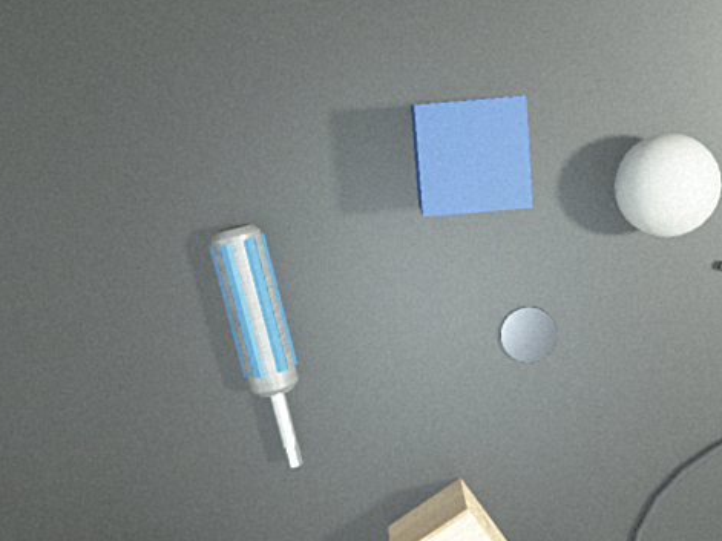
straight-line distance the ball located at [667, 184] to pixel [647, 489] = 15 centimetres
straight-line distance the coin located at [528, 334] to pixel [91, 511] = 21 centimetres
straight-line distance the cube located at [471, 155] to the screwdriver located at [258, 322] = 11 centimetres
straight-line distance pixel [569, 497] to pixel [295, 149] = 20 centimetres
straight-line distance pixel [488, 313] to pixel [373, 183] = 8 centimetres
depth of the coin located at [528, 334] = 46 centimetres
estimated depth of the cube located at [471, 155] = 41 centimetres
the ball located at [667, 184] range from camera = 41 centimetres
